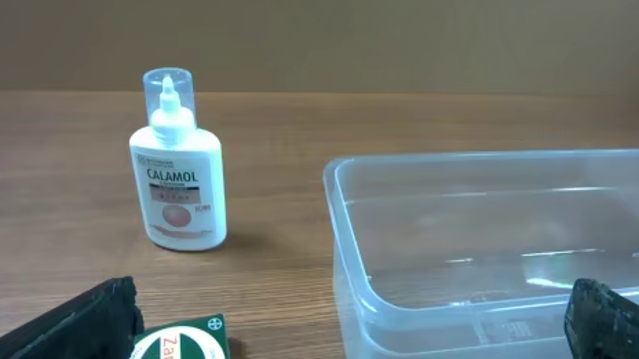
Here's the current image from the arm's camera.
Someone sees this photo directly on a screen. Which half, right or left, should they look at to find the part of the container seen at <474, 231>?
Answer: right
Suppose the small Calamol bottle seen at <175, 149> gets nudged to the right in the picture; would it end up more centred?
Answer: yes
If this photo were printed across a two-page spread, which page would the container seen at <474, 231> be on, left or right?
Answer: right
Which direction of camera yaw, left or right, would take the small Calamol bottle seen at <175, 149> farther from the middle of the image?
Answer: right
